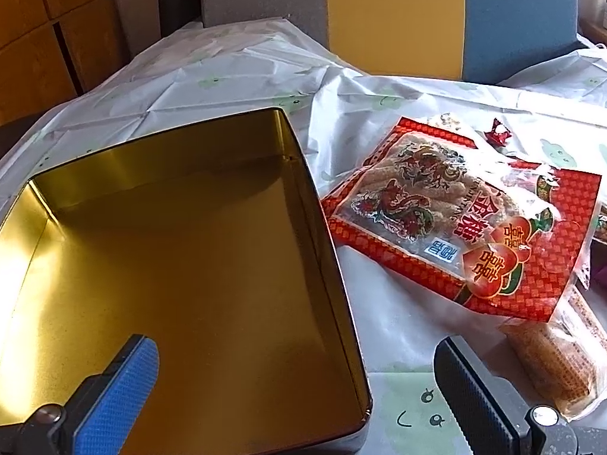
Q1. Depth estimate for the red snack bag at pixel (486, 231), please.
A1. 21.6 centimetres

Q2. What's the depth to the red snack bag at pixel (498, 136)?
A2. 33.3 centimetres

